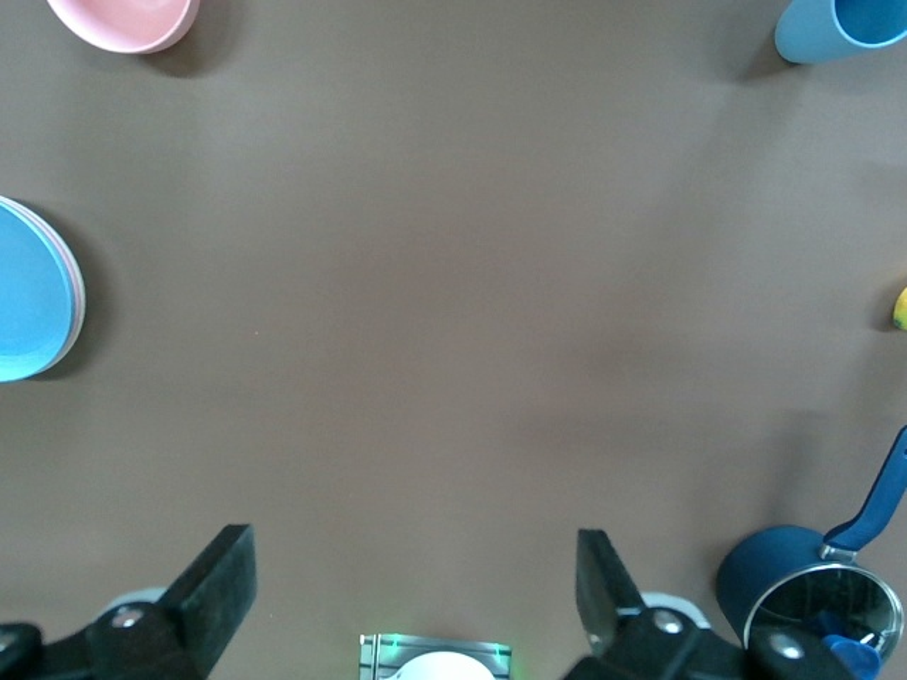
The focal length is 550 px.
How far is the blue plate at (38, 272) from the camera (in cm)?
58.0
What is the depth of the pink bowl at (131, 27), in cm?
49.2
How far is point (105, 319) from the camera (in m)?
0.607
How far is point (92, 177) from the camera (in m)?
0.570
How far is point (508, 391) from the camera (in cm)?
61.9
